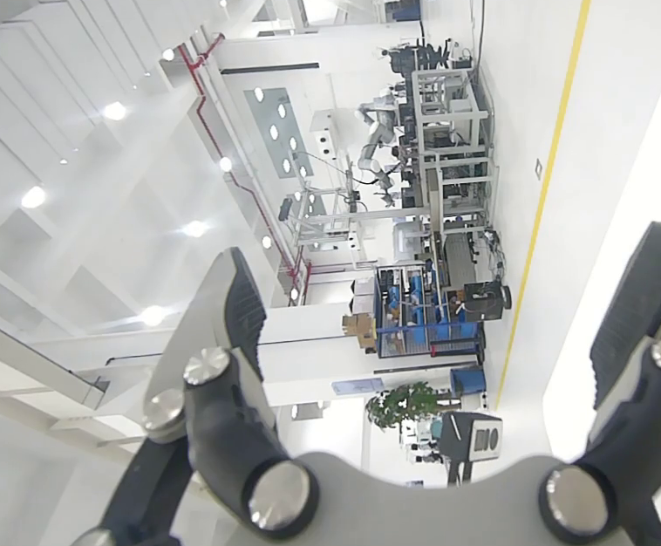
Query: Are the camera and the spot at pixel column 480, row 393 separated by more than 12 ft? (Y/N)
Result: Y
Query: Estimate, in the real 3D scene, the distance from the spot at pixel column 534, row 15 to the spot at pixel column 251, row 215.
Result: roughly 18.5 ft
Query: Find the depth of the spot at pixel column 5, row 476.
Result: The depth is 16.9 ft.
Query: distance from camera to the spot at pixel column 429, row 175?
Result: I'd say 12.6 ft.
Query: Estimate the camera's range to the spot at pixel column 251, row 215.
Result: I'd estimate 23.2 ft.
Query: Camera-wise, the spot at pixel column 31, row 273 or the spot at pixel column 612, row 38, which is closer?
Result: The spot at pixel column 612, row 38.
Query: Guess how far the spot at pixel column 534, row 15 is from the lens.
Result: Around 6.8 ft.
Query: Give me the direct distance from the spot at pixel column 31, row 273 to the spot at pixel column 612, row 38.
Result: Around 16.3 ft.
